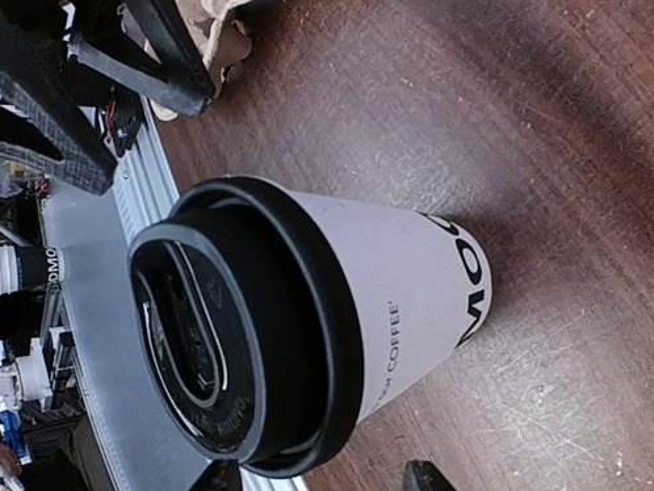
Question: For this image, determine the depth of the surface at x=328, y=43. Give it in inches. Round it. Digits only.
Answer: 9

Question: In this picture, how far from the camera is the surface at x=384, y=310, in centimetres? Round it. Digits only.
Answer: 11

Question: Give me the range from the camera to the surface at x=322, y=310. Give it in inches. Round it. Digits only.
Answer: 4

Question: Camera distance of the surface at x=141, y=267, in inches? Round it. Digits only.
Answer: 5

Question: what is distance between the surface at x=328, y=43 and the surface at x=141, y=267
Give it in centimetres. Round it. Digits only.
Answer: 18

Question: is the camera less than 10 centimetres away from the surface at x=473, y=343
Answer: No

